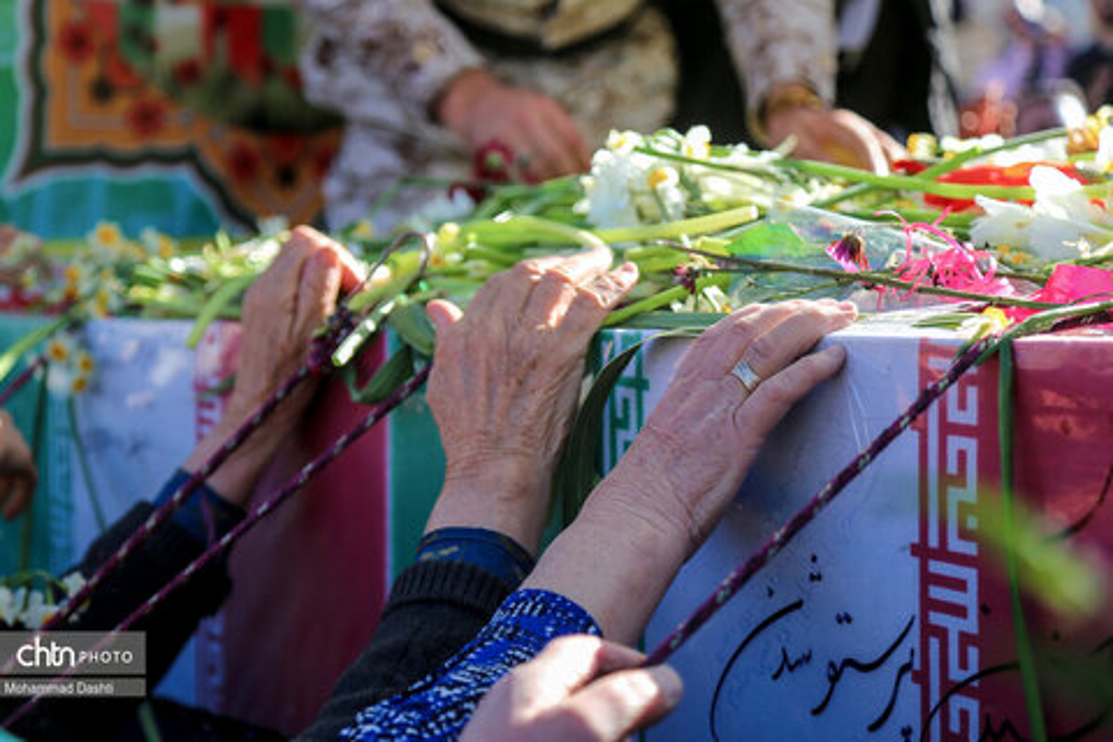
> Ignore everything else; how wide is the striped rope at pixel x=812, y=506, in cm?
0.7cm.
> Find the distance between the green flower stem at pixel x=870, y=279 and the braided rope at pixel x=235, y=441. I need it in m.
0.476m.
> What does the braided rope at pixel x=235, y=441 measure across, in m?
0.007m.
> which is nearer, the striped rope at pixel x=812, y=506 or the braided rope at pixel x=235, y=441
The striped rope.
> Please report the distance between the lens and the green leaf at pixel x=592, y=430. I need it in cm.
115.0cm.
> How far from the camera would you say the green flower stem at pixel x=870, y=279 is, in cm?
104.8cm.
